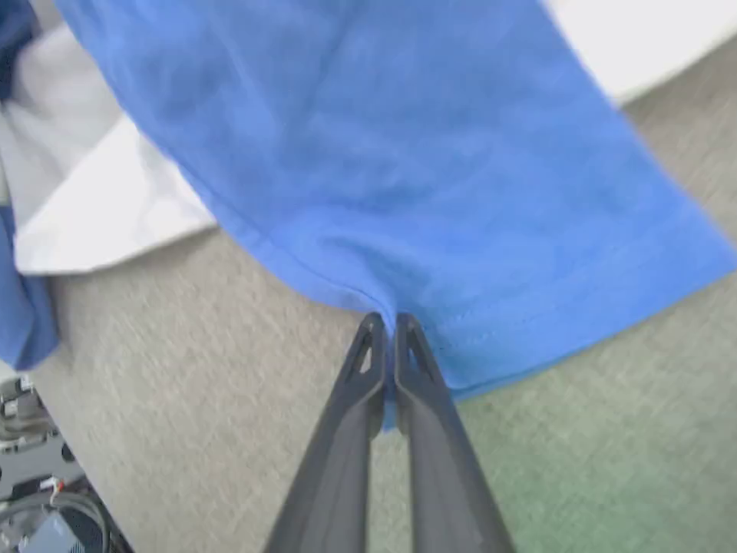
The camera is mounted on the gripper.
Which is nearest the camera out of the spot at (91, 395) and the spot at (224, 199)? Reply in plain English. Weighing the spot at (91, 395) against the spot at (224, 199) for camera distance, the nearer is the spot at (224, 199).
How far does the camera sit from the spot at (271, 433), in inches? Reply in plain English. From the lens, the spot at (271, 433) is about 5.6 inches away.
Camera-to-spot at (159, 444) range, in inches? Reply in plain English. The spot at (159, 444) has a depth from the camera of 6.2 inches.
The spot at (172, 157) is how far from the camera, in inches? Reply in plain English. The camera is separated from the spot at (172, 157) by 5.6 inches.
